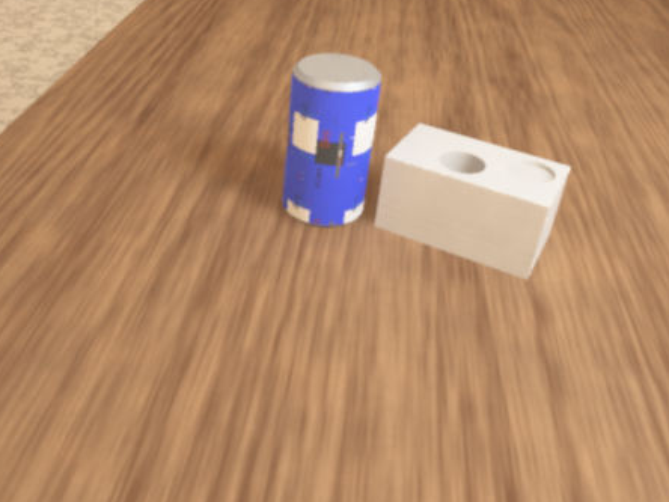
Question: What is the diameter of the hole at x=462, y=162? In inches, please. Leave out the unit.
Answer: 1.4

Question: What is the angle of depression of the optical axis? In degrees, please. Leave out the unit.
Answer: 35

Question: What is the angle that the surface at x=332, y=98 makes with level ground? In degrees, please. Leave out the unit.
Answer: 89

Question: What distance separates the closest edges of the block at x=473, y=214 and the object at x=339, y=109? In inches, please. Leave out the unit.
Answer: 0.5

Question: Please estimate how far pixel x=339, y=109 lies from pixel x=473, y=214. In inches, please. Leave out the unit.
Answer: 5.0

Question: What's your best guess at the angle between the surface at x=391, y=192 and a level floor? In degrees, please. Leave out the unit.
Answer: 90

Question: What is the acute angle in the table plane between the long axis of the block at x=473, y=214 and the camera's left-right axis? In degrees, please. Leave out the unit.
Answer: 27

